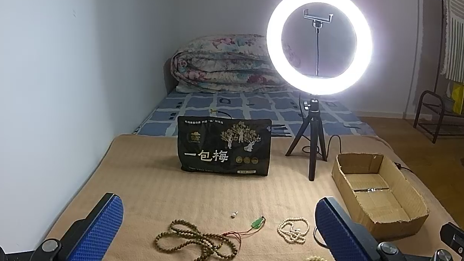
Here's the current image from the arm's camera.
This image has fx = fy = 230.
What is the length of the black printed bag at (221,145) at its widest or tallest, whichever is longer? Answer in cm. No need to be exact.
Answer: 24 cm
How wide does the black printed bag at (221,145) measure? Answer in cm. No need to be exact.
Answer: 14 cm
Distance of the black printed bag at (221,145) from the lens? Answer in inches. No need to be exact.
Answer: 23 in
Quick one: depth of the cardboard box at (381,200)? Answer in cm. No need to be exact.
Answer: 45 cm
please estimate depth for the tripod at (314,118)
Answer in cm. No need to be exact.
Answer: 57 cm
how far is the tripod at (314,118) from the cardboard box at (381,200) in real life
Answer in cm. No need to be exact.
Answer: 28 cm
